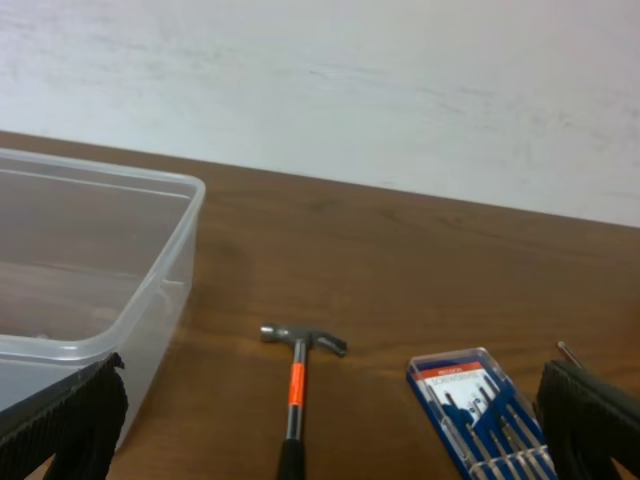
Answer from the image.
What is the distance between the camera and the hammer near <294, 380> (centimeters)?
The depth is 30.1cm.
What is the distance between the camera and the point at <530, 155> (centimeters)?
The depth is 59.1cm.
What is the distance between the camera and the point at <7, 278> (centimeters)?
The depth is 35.0cm.
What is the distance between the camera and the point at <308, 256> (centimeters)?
The depth is 44.9cm.
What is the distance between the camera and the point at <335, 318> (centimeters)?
The depth is 37.3cm.
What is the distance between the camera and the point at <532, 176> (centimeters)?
The depth is 60.6cm.
